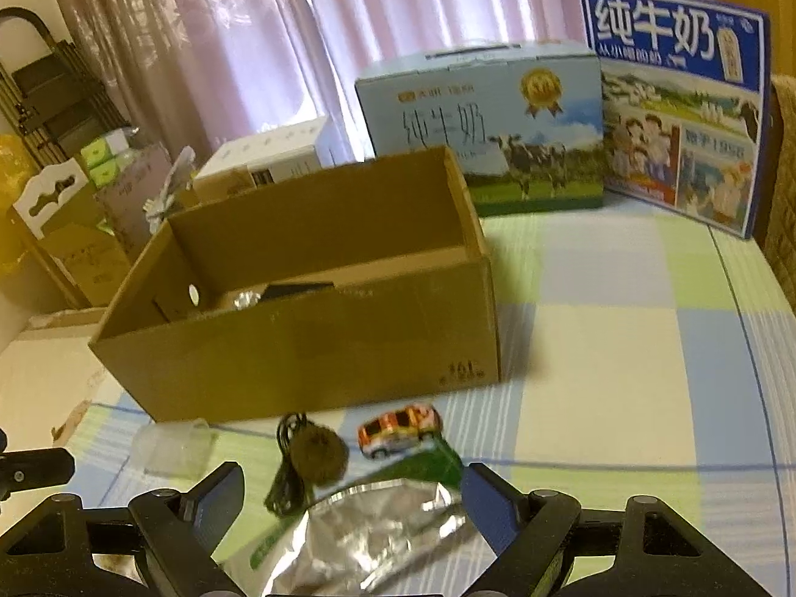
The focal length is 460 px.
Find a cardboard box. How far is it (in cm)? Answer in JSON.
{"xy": [407, 318], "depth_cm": 31.2}
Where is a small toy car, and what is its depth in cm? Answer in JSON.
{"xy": [396, 430], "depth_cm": 34.1}
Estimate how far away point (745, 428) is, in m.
0.257
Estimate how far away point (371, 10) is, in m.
1.076
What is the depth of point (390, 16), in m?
1.085
